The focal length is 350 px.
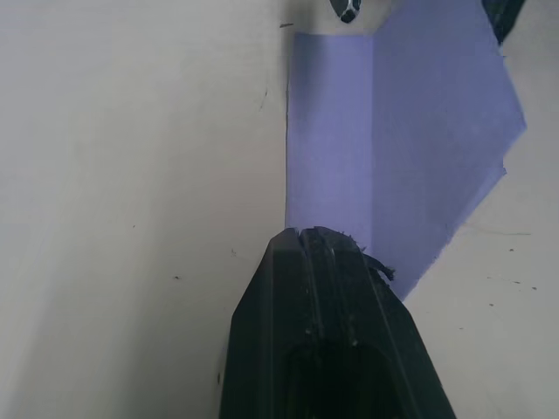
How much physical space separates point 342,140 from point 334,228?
0.03m

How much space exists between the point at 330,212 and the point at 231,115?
0.173 feet

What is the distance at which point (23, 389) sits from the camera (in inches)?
3.27

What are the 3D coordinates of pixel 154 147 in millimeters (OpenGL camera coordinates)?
(-44, 22, -120)

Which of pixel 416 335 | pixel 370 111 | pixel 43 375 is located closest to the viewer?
pixel 416 335

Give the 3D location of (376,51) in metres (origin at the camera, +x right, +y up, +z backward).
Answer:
(0.036, 0.058, -0.125)

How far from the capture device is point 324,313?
60 millimetres

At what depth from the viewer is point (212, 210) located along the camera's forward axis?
0.354 feet

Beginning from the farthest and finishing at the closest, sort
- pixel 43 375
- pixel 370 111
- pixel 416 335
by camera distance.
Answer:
pixel 370 111
pixel 43 375
pixel 416 335

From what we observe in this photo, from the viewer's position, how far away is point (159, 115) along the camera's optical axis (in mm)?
126

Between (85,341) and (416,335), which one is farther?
(85,341)

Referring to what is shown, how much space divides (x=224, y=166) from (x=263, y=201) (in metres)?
0.02

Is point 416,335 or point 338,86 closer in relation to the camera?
point 416,335

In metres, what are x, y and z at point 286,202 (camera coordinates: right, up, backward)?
(0.002, 0.002, -0.106)

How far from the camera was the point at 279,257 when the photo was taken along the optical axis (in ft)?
0.23

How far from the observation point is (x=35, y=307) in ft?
0.30

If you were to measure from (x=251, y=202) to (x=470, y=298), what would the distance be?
6.8cm

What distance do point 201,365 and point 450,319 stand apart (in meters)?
0.07

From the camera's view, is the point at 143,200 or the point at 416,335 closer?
the point at 416,335

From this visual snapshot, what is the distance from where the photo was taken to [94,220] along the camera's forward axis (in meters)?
0.11

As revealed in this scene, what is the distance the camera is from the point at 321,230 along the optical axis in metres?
0.09

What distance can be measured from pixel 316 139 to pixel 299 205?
0.03 m

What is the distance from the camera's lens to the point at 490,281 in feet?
0.31
